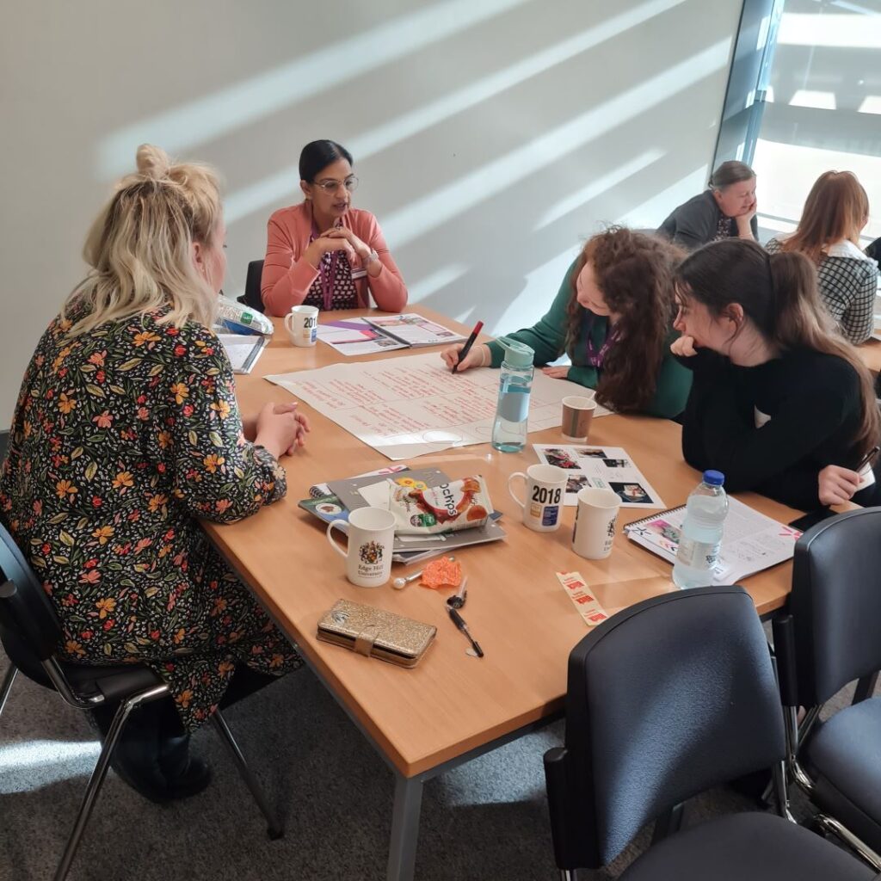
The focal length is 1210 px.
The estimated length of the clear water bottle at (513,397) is 0.7 ft.
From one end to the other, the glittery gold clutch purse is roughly 0.5 ft.
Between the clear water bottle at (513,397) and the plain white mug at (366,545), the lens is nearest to the plain white mug.
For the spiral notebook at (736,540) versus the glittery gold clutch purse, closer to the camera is the glittery gold clutch purse.
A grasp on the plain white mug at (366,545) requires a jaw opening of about 0.3 ft.
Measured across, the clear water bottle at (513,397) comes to 0.2 ft.
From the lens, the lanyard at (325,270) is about 10.1 ft away.
